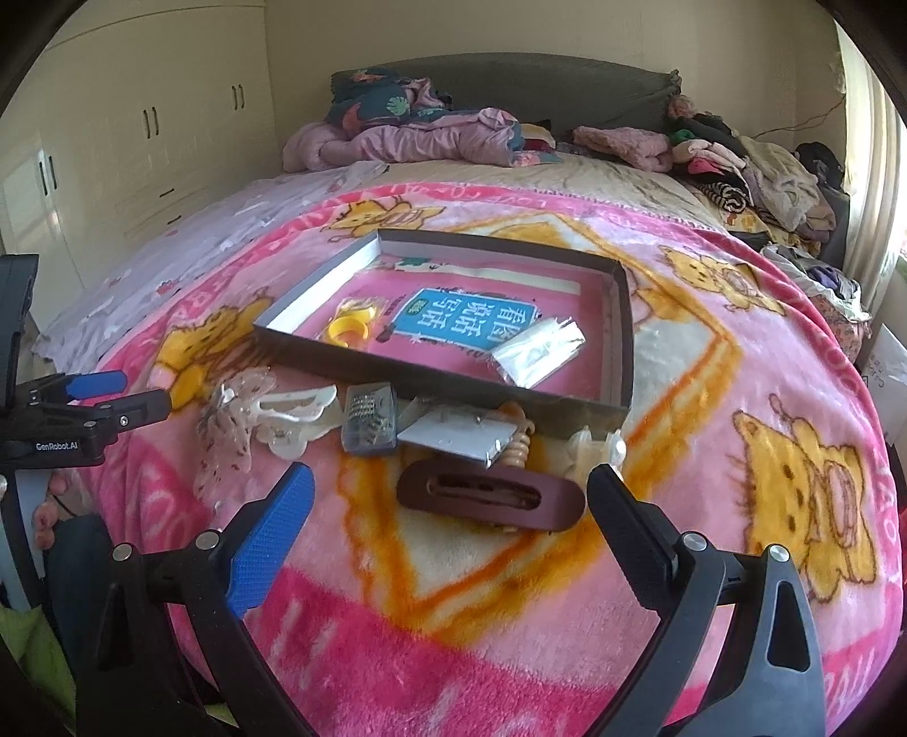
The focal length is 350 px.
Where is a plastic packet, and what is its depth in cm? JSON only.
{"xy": [549, 344], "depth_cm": 26.1}
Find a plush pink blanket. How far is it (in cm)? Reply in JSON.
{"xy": [398, 623], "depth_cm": 14.2}
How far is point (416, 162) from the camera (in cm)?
118.3
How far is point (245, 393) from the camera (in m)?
0.20
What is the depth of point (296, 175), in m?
1.29
